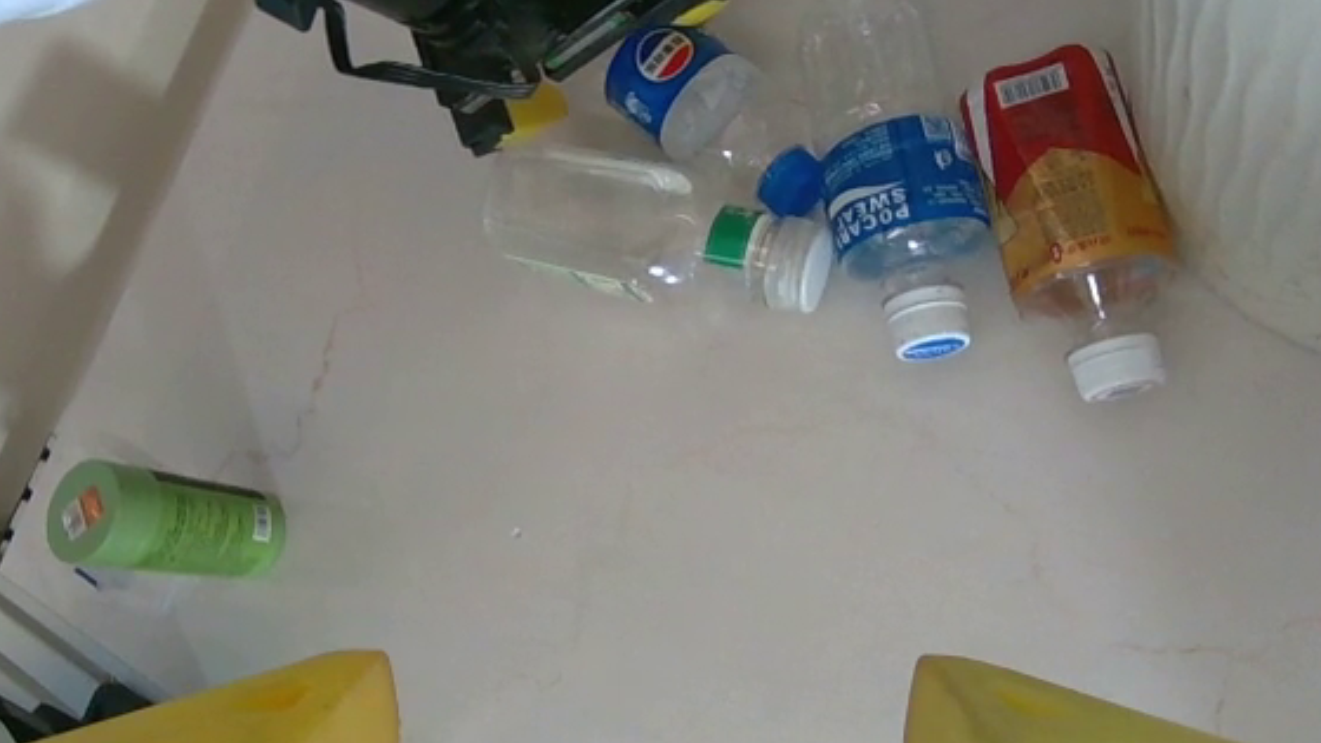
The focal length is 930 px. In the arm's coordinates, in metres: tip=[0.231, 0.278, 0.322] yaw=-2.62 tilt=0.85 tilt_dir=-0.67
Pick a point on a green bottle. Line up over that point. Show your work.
Green bottle: pixel (161, 522)
Where the gripper would land: (948, 672)
Gap right in the picture ≈ -0.348 m
Gap up in the picture ≈ 0.065 m
Picture right, in the arm's axes = (cos(yaw), sin(yaw)) = (cos(-2.62), sin(-2.62)) = (-0.867, -0.498)
Picture up, in the arm's axes = (-sin(yaw), cos(yaw)) = (0.498, -0.867)
Move = gap right × picture right + gap up × picture up = -0.348 × (-0.867, -0.498) + 0.065 × (0.498, -0.867) = (0.334, 0.117) m
Target = tip + move = (0.231, 0.278) + (0.334, 0.117) = (0.565, 0.395) m
Distance to move = √(0.334² + 0.117²) = 0.354 m
Already lined up (within 0.02 m)? 0.354 ≥ 0.02, so no
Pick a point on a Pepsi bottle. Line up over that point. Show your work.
Pepsi bottle: pixel (680, 74)
Where the gripper would land: (948, 672)
Gap right in the picture ≈ -0.088 m
Gap up in the picture ≈ 0.258 m
Picture right, in the arm's axes = (cos(yaw), sin(yaw)) = (cos(-2.62), sin(-2.62)) = (-0.867, -0.498)
Picture up, in the arm's axes = (-sin(yaw), cos(yaw)) = (0.498, -0.867)
Move = gap right × picture right + gap up × picture up = -0.088 × (-0.867, -0.498) + 0.258 × (0.498, -0.867) = (0.205, -0.180) m
Target = tip + move = (0.231, 0.278) + (0.205, -0.180) = (0.436, 0.098) m
Distance to move = √(0.205² + (-0.180)²) = 0.273 m
Already lined up (within 0.02 m)? 0.273 ≥ 0.02, so no
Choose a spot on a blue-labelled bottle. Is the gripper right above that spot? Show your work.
Blue-labelled bottle: pixel (899, 204)
Where the gripper would land: (948, 672)
Gap right in the picture ≈ 0.003 m
Gap up in the picture ≈ 0.172 m
Picture right, in the arm's axes = (cos(yaw), sin(yaw)) = (cos(-2.62), sin(-2.62)) = (-0.867, -0.498)
Picture up, in the arm's axes = (-sin(yaw), cos(yaw)) = (0.498, -0.867)
Move = gap right × picture right + gap up × picture up = 0.003 × (-0.867, -0.498) + 0.172 × (0.498, -0.867) = (0.083, -0.151) m
Target = tip + move = (0.231, 0.278) + (0.083, -0.151) = (0.314, 0.127) m
Distance to move = √(0.083² + (-0.151)²) = 0.172 m
Lined up (within 0.02 m)? 0.172 ≥ 0.02, so no
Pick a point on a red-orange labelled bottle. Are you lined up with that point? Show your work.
Red-orange labelled bottle: pixel (1069, 192)
Where the gripper would land: (948, 672)
Gap right in the picture ≈ 0.063 m
Gap up in the picture ≈ 0.168 m
Picture right, in the arm's axes = (cos(yaw), sin(yaw)) = (cos(-2.62), sin(-2.62)) = (-0.867, -0.498)
Picture up, in the arm's axes = (-sin(yaw), cos(yaw)) = (0.498, -0.867)
Move = gap right × picture right + gap up × picture up = 0.063 × (-0.867, -0.498) + 0.168 × (0.498, -0.867) = (0.029, -0.177) m
Target = tip + move = (0.231, 0.278) + (0.029, -0.177) = (0.260, 0.101) m
Distance to move = √(0.029² + (-0.177)²) = 0.179 m
Lined up (within 0.02 m)? 0.179 ≥ 0.02, so no
